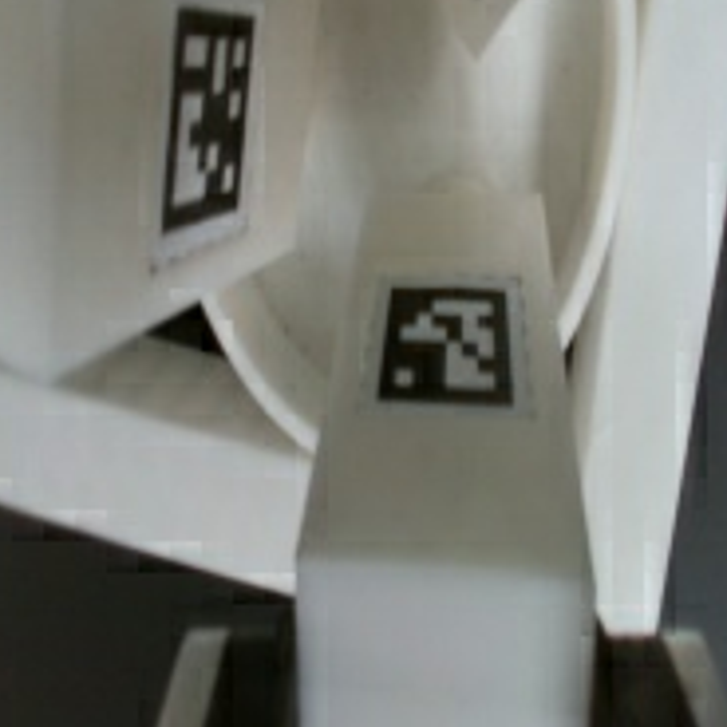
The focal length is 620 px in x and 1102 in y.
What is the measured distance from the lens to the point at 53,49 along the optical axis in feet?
0.264

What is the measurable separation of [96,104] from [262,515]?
78 mm

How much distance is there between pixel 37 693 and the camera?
0.705 feet

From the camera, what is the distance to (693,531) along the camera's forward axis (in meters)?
0.166

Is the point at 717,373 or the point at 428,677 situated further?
the point at 717,373

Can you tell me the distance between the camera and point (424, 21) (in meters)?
0.149

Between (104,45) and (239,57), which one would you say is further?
(239,57)

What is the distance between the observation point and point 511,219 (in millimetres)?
110

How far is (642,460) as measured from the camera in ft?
0.441

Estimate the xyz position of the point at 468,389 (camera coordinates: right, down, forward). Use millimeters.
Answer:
(14, 2, 85)

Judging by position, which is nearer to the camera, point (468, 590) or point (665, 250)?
point (468, 590)

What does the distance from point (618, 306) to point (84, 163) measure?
0.102 m

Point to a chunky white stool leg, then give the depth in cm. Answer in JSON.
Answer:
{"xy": [444, 503], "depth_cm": 7.3}

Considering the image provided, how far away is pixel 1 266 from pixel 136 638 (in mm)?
132

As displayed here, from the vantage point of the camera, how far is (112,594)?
0.203 metres

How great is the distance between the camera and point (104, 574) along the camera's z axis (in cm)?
20.2

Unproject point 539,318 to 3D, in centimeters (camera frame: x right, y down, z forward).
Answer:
(2.7, -0.4, 9.3)

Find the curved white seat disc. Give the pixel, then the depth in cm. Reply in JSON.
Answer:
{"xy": [543, 88], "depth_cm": 14.5}

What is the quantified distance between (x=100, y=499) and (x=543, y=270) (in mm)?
115
